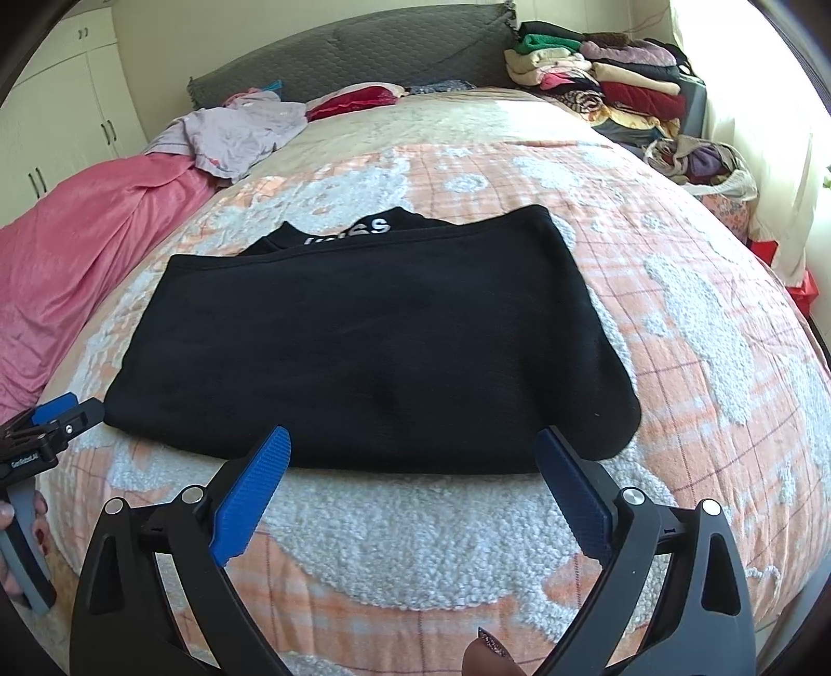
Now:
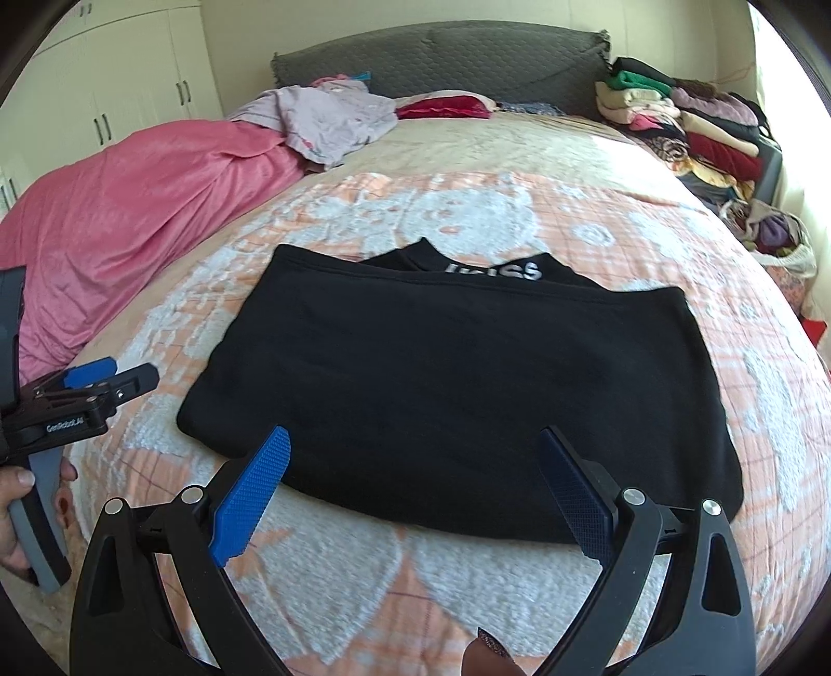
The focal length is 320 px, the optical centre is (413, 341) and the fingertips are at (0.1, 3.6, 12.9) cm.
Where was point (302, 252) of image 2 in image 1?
[188, 258]
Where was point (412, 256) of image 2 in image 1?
[274, 239]
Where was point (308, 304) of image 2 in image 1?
[189, 298]
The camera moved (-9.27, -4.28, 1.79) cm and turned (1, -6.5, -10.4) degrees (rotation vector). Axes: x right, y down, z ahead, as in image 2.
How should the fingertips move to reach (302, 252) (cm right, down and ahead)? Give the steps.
In image 1: (188, 258)
Lens distortion: too large to triangulate
Depth ≈ 30.7 cm
Right of the camera ≈ -11.5 cm
Down from the camera ≈ -9.2 cm
From the fingertips = (right, down, depth) − fingertips = (-11.5, -9.2, 30.7) − (0.1, 3.6, 12.9) = (-11.6, -12.8, 17.8) cm
Between the fingers? no
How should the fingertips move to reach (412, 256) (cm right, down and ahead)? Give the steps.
In image 1: (274, 239)
Lens distortion: too large to triangulate
Depth ≈ 31.3 cm
Right of the camera ≈ -0.1 cm
Down from the camera ≈ -8.6 cm
From the fingertips = (right, down, depth) − fingertips = (-0.1, -8.6, 31.3) − (0.1, 3.6, 12.9) = (-0.2, -12.2, 18.4) cm
Between the fingers? no
